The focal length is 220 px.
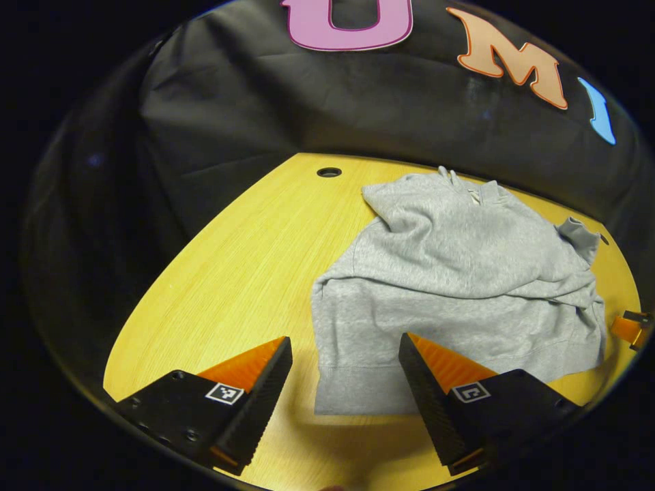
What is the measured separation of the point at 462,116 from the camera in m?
0.335

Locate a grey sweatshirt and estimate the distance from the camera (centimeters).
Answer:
(454,286), 19.2 centimeters

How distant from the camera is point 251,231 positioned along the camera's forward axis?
1.003 ft

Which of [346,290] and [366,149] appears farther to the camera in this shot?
[366,149]

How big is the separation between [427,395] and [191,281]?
0.279m

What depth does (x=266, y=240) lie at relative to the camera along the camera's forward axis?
28.8 cm

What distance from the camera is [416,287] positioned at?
0.198 m

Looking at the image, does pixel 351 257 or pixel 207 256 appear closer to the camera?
pixel 351 257

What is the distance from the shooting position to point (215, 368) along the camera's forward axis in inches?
3.55

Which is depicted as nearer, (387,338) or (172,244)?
(387,338)

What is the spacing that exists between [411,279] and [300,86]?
0.504 metres

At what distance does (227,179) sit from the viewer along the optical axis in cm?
54.4

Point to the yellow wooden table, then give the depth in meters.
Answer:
(235,273), 0.247 meters

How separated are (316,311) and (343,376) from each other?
75 millimetres

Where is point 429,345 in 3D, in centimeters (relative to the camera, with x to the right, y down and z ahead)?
(6.4, 7.3, 11.5)

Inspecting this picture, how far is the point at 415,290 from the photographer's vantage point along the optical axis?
20.1cm

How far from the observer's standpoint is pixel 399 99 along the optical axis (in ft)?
1.167

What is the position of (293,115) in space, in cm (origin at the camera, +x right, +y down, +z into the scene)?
(-8.9, -36.0, 44.3)

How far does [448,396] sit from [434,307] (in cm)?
13.6
